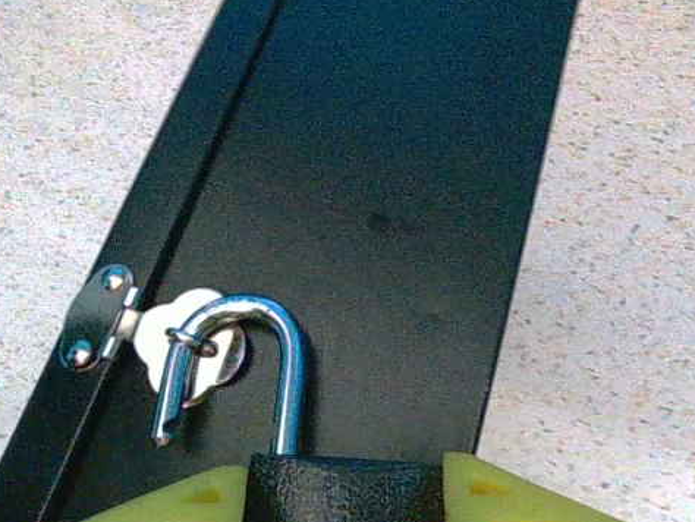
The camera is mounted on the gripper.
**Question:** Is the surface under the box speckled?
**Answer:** Yes, it's speckled.

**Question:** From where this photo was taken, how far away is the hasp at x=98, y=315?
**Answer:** Approx. 4.4 inches.

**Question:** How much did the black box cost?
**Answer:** The photo can't show what the box cost.

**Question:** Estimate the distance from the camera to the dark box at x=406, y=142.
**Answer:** Approx. 4.7 inches.

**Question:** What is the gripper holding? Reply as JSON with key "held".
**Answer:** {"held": "padlock"}

